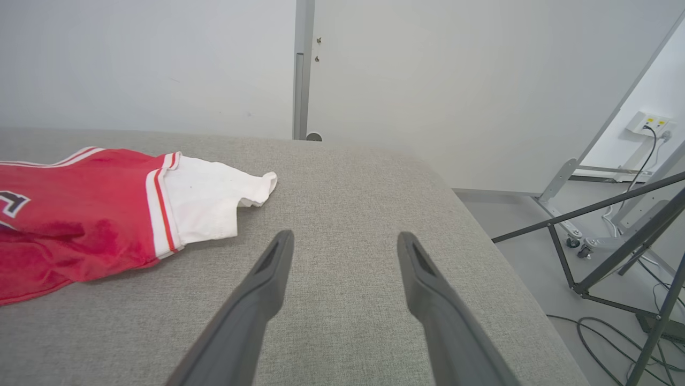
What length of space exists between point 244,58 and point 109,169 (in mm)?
374

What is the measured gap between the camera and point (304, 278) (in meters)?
0.227

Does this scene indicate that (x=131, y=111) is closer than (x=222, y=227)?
No

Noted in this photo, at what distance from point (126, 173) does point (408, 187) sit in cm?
33.2

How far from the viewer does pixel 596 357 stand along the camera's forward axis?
644 mm

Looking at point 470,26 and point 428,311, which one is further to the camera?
point 470,26

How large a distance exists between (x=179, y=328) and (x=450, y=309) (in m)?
0.188

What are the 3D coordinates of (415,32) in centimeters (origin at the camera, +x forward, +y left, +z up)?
(59.8, -17.0, 36.7)

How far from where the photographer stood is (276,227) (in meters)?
0.265

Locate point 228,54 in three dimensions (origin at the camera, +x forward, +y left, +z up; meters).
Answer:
(0.525, 0.225, 0.279)

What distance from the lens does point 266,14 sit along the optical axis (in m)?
0.489

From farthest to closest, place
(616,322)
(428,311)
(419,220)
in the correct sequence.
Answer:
(616,322)
(419,220)
(428,311)

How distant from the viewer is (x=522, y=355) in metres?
0.210

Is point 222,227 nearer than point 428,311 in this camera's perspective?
No

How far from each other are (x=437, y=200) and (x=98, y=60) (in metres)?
0.681

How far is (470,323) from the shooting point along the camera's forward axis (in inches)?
2.62

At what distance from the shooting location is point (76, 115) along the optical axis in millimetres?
555

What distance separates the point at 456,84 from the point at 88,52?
820 mm

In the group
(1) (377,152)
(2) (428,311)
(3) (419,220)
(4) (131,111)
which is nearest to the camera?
(2) (428,311)

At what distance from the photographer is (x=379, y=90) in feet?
2.237

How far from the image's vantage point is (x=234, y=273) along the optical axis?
21.8 cm

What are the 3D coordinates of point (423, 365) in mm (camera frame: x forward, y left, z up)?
(191, -60, -125)

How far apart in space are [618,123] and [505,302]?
4.857 feet
